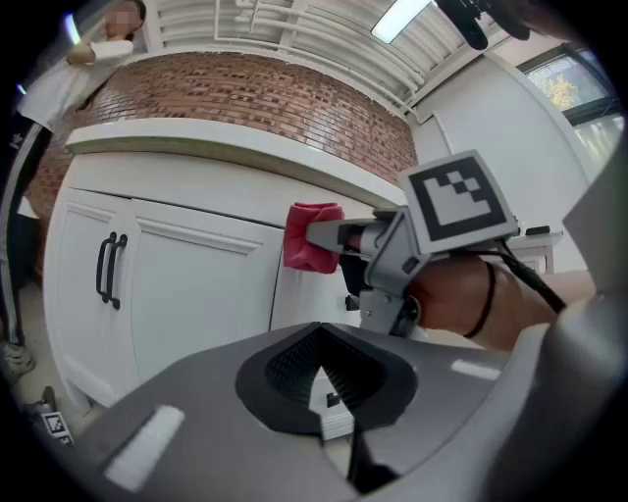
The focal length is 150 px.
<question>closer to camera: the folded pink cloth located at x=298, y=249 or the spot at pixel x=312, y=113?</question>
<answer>Looks like the folded pink cloth located at x=298, y=249.</answer>
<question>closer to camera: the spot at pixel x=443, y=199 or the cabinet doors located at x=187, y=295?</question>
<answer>Looks like the spot at pixel x=443, y=199.</answer>
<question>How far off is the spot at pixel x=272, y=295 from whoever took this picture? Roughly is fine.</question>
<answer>22 centimetres, roughly.</answer>
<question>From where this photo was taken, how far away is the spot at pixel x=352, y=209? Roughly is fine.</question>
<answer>The camera is 28 centimetres from the spot at pixel x=352, y=209.</answer>
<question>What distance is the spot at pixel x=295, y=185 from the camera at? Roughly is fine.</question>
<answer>Somewhere near 25 centimetres.</answer>
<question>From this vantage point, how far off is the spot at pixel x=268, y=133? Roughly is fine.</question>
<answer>Somewhere near 20 centimetres.</answer>
